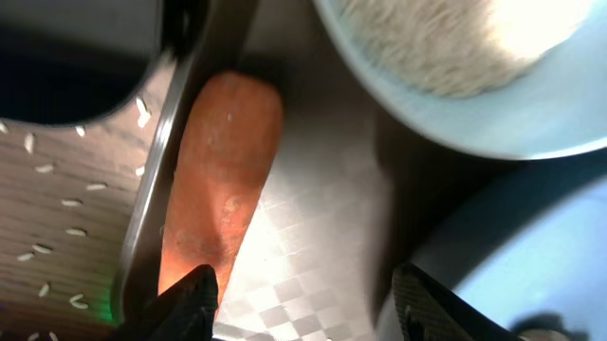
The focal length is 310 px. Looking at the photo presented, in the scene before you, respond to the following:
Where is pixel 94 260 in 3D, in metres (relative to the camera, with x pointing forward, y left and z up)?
(0.129, 0.089, -0.038)

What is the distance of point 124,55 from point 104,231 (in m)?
0.071

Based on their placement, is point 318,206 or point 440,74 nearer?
point 440,74

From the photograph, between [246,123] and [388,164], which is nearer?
[246,123]

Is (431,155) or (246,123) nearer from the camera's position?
(246,123)

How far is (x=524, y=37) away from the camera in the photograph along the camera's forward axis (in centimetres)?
9.9

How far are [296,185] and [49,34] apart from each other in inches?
3.77

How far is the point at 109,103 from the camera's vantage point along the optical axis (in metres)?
0.105

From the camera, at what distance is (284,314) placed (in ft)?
0.485

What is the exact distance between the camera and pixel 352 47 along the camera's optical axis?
89mm

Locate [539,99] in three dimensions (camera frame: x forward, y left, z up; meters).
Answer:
(0.094, -0.072, 0.022)

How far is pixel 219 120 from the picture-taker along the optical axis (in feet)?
0.296

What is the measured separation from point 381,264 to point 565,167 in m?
0.080

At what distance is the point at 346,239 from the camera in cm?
13.6

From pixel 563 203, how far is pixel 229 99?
0.337ft

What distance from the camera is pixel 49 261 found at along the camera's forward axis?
127 millimetres

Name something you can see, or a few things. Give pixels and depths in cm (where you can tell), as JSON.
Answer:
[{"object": "white bowl", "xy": [531, 113], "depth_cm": 9.0}, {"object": "carrot", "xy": [225, 180], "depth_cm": 9.2}, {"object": "blue bowl", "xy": [513, 256]}]

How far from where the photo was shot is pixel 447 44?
0.318ft
